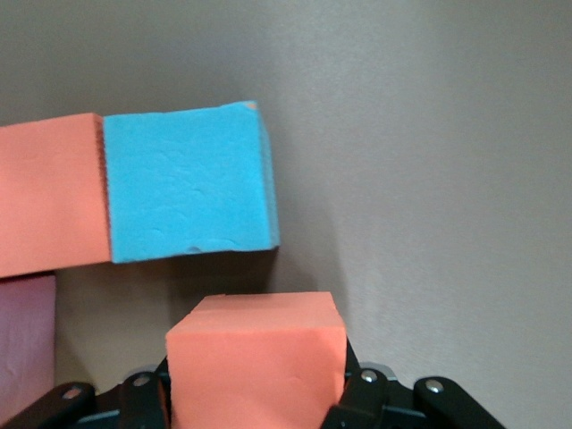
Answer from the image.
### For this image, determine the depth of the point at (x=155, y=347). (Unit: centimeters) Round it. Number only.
19

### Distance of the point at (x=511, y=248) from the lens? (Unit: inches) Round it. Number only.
7

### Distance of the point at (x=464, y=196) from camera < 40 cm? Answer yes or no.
yes

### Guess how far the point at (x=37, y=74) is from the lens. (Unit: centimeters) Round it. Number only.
20

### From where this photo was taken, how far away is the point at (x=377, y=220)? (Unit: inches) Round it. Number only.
8

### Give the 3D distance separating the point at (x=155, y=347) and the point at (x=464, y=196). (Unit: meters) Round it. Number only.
0.19

